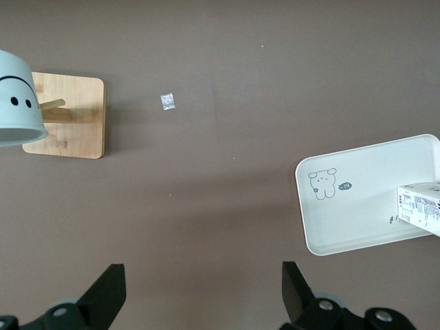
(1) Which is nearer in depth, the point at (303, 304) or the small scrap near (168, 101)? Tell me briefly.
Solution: The point at (303, 304) is nearer the lens.
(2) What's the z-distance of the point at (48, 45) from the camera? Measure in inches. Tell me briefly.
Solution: 20.5 inches from the camera.
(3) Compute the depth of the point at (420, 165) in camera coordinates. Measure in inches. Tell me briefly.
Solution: 21.9 inches.
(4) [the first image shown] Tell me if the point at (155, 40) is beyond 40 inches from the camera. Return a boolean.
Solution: false
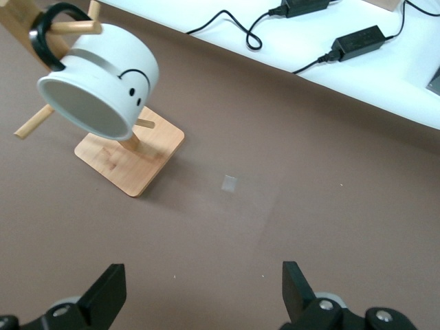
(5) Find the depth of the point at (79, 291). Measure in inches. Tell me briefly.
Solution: Approximately 17.8 inches.
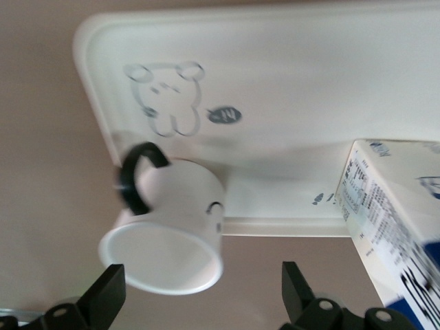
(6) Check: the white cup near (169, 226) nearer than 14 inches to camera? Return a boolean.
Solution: true
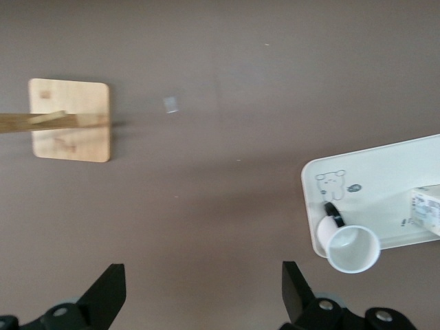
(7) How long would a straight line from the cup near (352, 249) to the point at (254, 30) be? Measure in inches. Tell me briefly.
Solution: Somewhere around 18.2 inches.
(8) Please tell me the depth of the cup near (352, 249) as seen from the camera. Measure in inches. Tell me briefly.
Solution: Close to 20.6 inches.
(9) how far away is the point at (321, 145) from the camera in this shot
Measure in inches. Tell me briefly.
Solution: 21.0 inches, roughly.
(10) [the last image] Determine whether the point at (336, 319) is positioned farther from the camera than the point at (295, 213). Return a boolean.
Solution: false
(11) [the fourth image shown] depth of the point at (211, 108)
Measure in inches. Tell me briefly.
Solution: About 20.9 inches.
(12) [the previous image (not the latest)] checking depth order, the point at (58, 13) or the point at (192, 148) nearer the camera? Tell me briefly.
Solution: The point at (58, 13), by the look of it.
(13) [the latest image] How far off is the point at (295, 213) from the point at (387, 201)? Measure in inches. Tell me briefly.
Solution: It comes to 7.4 inches.
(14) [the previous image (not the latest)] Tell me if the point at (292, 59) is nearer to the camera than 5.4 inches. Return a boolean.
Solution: false
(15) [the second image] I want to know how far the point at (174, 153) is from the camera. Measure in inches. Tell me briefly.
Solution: About 20.8 inches.
